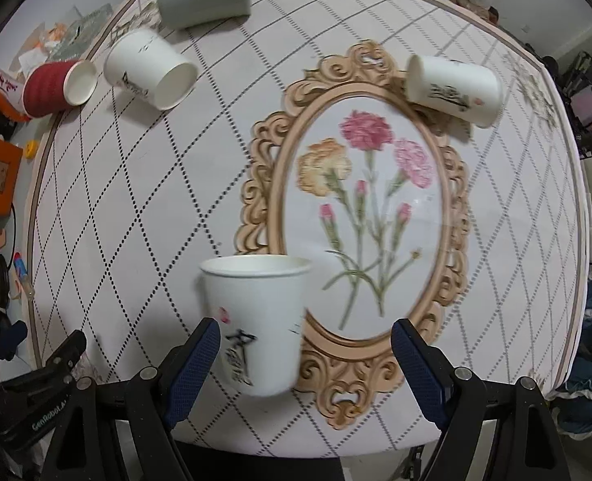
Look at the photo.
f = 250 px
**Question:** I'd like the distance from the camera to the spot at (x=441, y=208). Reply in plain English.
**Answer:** Maybe 21.0 centimeters.

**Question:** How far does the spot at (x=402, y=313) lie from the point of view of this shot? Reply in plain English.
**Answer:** The spot at (x=402, y=313) sits about 20.2 centimeters away.

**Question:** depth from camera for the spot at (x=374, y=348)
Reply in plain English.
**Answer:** Somewhere near 20.0 centimeters.

